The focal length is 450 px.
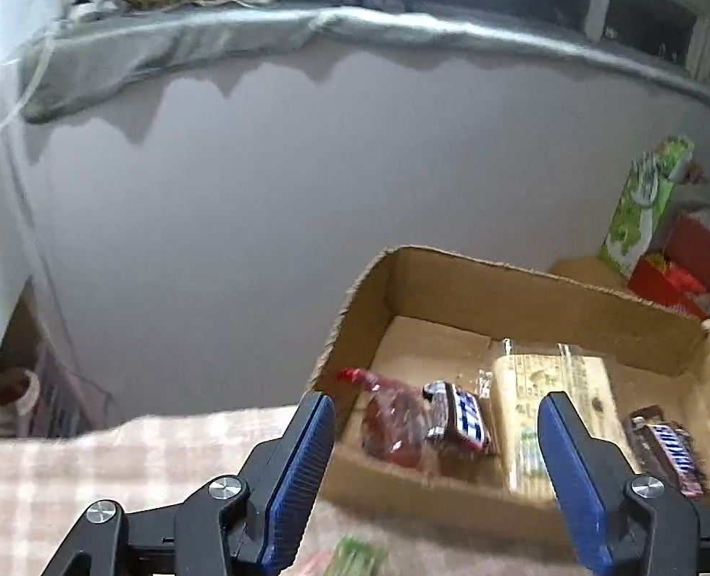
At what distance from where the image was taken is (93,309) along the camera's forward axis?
641 millimetres

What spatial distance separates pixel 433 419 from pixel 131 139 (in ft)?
1.713

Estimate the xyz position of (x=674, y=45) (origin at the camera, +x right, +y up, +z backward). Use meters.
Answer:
(1.334, 1.084, -1.361)

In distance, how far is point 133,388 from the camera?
75.3 cm

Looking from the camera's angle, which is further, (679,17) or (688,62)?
(688,62)

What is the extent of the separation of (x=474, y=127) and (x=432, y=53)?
13.7 cm

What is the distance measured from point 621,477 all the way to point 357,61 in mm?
570

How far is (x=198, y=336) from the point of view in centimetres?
72.3

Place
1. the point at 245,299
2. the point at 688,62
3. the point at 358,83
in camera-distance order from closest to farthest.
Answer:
the point at 358,83, the point at 245,299, the point at 688,62

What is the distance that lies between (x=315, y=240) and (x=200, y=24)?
0.359m

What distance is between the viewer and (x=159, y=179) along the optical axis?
0.557m

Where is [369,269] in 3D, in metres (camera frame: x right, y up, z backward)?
(0.009, 0.012, -0.283)

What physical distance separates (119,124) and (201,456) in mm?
455

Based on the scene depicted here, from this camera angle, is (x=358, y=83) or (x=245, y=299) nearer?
(x=358, y=83)

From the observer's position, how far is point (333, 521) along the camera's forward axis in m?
0.216

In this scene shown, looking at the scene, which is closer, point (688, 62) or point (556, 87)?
point (556, 87)

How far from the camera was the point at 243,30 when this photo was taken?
0.466 meters

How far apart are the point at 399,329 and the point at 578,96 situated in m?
0.570

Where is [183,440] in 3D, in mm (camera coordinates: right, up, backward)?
(-108, -92, -250)

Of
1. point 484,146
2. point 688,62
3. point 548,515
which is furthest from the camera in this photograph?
point 688,62

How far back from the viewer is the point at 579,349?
0.838 ft

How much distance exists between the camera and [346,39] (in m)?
0.509

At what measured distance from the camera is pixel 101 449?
233 mm
